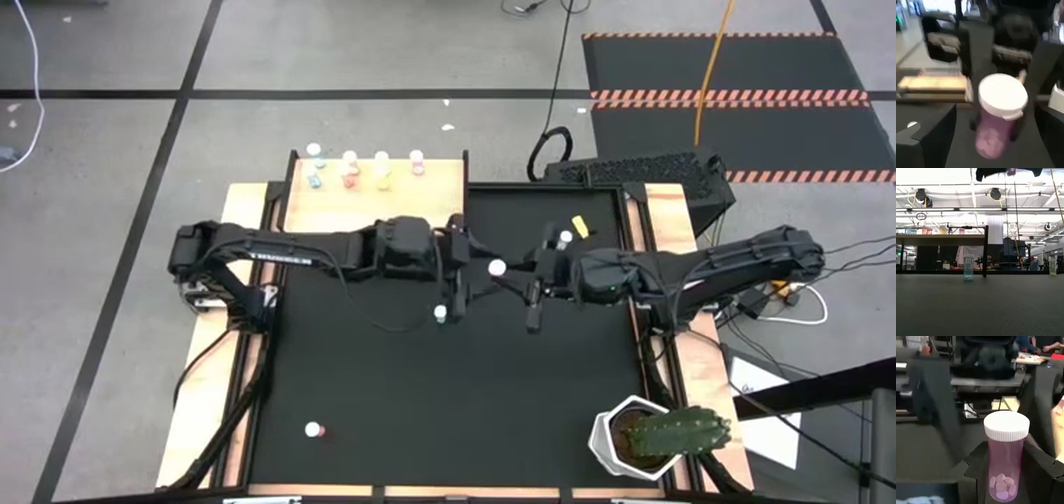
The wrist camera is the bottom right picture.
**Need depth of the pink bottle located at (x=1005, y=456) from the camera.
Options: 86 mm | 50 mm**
86 mm

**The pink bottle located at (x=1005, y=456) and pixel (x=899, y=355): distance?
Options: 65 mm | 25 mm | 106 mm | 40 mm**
106 mm

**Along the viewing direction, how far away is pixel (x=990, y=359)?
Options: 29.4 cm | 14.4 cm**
14.4 cm

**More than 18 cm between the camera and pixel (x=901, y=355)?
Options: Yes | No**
No

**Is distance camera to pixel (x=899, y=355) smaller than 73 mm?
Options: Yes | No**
No

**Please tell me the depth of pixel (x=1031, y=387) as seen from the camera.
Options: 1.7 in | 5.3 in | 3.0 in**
5.3 in

